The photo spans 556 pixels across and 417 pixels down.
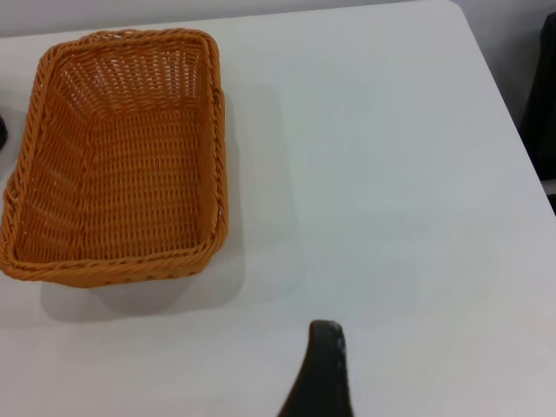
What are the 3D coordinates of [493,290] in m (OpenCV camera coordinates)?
(0.205, 0.073, 0.498)

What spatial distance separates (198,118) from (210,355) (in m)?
0.29

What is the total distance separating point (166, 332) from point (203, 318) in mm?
36

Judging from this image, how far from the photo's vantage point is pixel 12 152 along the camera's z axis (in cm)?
62.7

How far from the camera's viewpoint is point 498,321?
1.580 ft

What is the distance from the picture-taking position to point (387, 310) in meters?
0.49

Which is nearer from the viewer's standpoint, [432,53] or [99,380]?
[99,380]

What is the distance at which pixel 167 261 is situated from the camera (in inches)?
16.76

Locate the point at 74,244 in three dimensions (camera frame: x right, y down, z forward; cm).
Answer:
(-20.1, 3.2, 53.6)

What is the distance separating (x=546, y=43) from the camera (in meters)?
0.81

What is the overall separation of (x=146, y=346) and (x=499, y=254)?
1.142 feet

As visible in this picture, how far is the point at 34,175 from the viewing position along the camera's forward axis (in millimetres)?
514

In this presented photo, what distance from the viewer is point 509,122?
610 mm

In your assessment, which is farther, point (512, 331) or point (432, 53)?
point (432, 53)

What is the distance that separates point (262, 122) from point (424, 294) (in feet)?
0.90

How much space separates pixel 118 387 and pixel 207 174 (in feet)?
0.69

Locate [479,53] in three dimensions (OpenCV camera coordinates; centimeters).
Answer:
(26.2, -20.3, 67.7)

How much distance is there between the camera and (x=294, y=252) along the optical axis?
0.53 meters

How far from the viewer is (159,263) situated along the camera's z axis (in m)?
0.42

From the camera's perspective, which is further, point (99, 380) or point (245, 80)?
point (245, 80)

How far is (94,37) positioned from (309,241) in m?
0.34
